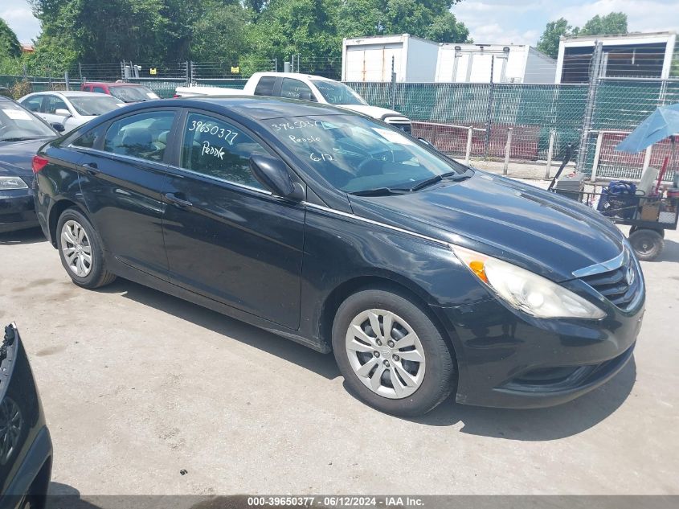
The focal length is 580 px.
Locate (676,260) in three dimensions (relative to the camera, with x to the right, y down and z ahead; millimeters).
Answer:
(3719, 62, 6371)

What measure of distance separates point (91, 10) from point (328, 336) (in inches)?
1392

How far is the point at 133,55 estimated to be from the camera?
1346 inches

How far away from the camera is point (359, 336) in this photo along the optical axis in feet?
10.7

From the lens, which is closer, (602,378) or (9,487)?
(9,487)

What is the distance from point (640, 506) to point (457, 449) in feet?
2.79

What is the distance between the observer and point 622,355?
10.5ft

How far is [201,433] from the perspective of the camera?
121 inches

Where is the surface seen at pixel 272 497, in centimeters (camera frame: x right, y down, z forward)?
(-31, 110, 261)

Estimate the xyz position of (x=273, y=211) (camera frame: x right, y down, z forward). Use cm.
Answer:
(-40, -27, 354)

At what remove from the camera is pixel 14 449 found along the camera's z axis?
1.79 metres

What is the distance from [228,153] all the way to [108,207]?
1.25 m

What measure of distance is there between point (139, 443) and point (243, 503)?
2.43ft

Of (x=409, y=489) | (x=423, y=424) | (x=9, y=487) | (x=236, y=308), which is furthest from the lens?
(x=236, y=308)

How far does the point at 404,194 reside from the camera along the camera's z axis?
3543 millimetres

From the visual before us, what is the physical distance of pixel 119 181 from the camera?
14.4ft

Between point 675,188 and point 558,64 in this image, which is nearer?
point 675,188

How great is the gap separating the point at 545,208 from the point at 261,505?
253cm

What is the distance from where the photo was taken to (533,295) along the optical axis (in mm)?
2869

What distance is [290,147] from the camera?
364 centimetres

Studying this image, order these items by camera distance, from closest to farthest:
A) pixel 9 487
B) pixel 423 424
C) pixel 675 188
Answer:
pixel 9 487
pixel 423 424
pixel 675 188

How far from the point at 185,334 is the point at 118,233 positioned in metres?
0.98

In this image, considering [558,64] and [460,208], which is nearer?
[460,208]
